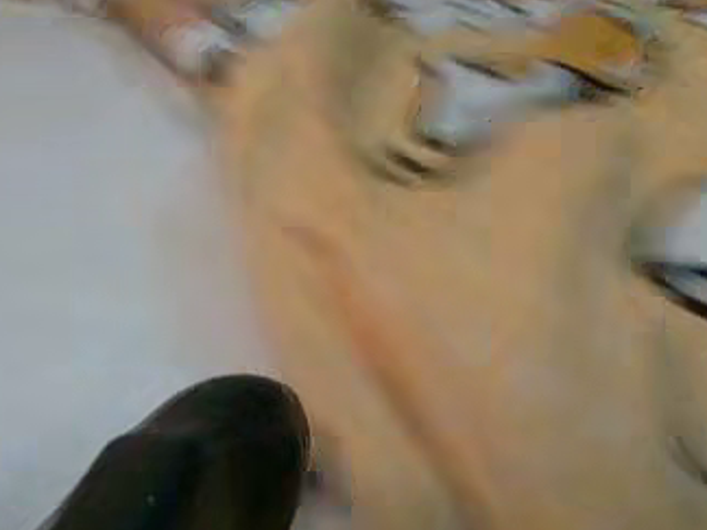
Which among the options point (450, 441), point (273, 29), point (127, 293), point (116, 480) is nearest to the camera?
point (116, 480)

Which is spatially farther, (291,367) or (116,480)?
(291,367)

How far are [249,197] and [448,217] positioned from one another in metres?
0.064

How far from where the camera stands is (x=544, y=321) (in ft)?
0.859

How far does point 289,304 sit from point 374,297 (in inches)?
0.95

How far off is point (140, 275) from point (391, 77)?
0.157 meters

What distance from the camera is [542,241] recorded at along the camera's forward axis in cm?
28.9

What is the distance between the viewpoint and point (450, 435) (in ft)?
0.764

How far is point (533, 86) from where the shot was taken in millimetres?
410

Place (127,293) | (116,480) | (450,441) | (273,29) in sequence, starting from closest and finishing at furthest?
(116,480), (450,441), (127,293), (273,29)

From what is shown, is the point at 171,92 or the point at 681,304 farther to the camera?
the point at 171,92

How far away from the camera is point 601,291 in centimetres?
27.6

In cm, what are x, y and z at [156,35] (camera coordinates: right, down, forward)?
(-12.0, -14.2, 59.1)

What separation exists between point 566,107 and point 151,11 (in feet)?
1.173

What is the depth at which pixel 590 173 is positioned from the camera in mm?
333

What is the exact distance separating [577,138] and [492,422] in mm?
164

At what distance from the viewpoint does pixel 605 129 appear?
0.370 meters

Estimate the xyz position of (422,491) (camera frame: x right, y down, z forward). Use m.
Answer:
(0.017, 0.058, 0.224)

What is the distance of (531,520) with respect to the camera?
8.90 inches

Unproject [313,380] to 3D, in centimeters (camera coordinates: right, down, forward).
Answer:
(-1.0, 3.1, 23.9)

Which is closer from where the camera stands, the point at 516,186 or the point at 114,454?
the point at 114,454

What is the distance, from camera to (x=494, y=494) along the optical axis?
0.227 m

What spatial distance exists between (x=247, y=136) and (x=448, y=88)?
11.0 cm
